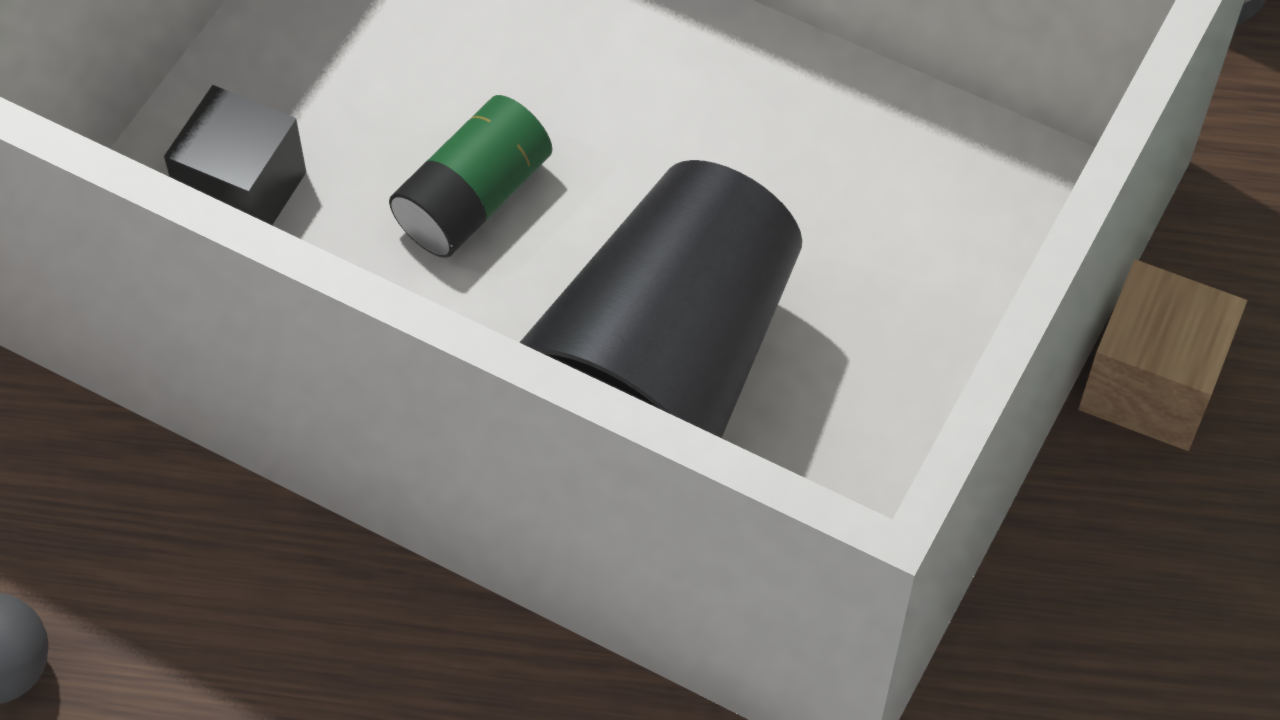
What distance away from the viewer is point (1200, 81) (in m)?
0.937

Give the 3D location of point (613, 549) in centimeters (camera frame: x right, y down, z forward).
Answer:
(-0.9, 6.3, 86.8)

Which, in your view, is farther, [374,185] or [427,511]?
[374,185]

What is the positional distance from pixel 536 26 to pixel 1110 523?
0.316 metres

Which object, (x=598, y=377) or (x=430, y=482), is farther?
(x=598, y=377)

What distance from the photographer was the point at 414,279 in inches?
40.08

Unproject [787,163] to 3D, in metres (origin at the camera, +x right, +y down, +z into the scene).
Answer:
(0.059, -0.079, 1.046)

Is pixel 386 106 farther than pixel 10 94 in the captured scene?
Yes

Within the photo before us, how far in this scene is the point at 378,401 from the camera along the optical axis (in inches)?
34.12

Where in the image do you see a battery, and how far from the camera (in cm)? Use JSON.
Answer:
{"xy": [471, 176], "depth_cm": 100.5}

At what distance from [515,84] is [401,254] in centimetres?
9.3

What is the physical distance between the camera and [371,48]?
1.074 m

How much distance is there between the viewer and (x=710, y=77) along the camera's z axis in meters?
1.067

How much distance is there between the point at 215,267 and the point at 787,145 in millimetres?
291

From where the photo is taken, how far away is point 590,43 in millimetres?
1075

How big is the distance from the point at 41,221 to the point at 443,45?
240mm

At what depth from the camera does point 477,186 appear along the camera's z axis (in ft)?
3.299

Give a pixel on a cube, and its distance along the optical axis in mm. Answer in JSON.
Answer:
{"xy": [1161, 354], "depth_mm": 955}

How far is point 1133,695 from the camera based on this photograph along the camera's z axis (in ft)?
3.070
